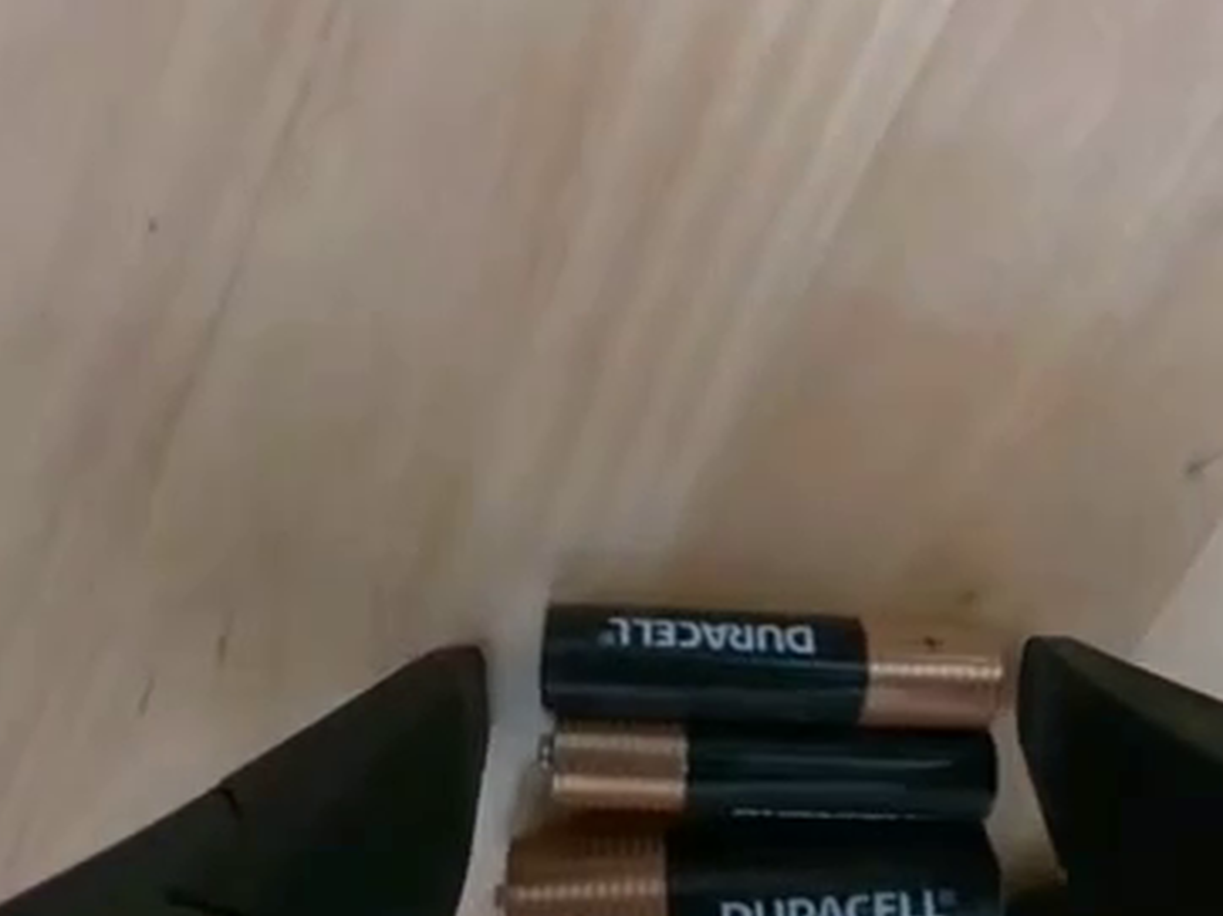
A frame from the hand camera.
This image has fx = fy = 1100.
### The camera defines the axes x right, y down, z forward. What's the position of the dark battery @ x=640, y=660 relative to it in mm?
(0, 15, 98)

